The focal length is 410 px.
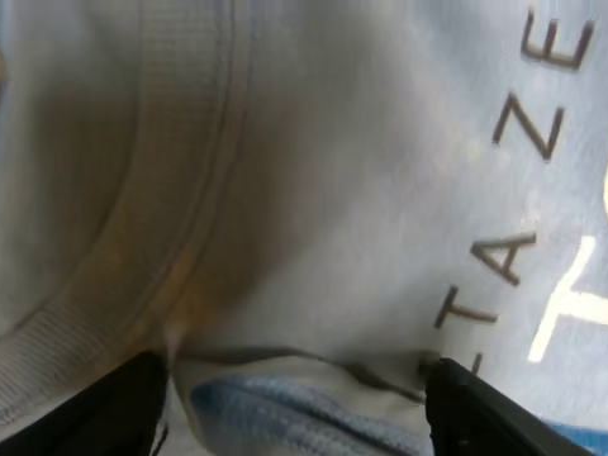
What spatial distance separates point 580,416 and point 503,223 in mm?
58

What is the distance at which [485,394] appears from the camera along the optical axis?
0.07 metres

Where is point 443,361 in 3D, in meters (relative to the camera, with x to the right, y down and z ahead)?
(0.031, 0.030, 0.091)

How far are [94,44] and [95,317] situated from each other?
58 millimetres

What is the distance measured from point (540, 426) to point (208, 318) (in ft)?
0.22

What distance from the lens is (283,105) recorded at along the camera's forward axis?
0.271 ft

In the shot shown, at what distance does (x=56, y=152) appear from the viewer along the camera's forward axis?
0.271 ft

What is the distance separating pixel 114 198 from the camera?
0.09 metres

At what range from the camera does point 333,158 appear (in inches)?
3.38

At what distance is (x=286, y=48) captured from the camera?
0.08m

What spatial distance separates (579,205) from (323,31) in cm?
6.7

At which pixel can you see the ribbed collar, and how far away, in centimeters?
(184, 190), 8.6 centimeters

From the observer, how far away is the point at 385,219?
0.09 meters

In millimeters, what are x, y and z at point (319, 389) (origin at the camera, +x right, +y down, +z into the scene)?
(4, 39, 100)

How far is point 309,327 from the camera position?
0.313ft

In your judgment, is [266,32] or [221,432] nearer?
[266,32]
